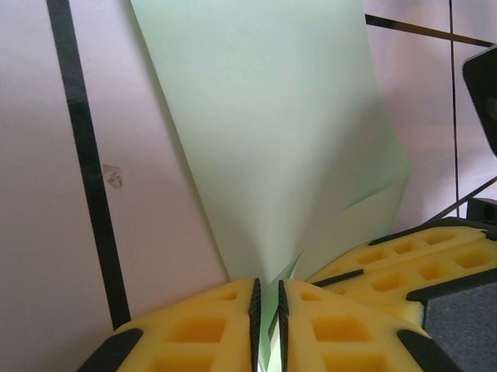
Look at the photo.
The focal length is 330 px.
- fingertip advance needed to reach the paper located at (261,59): 0.034 meters.
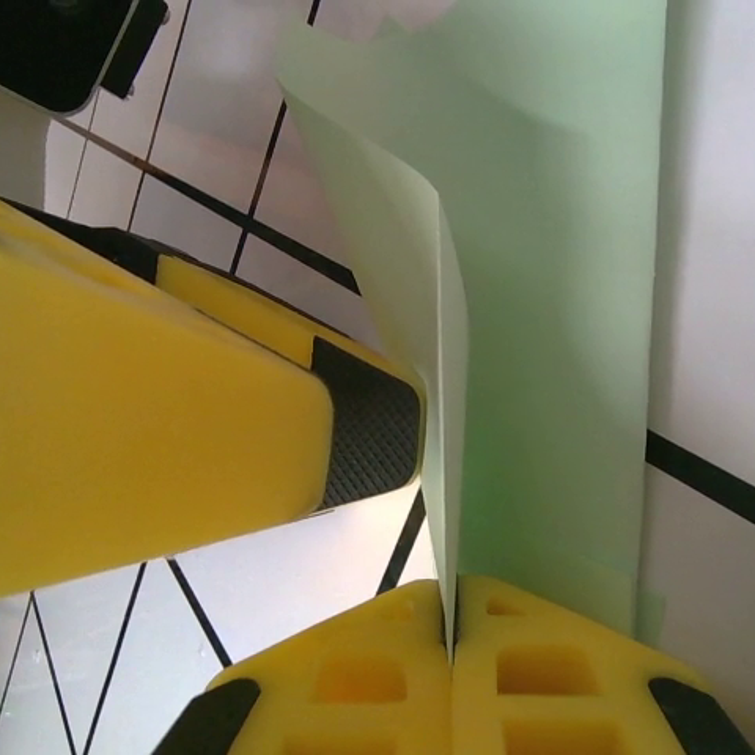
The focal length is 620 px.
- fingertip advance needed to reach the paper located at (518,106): 0.049 meters.
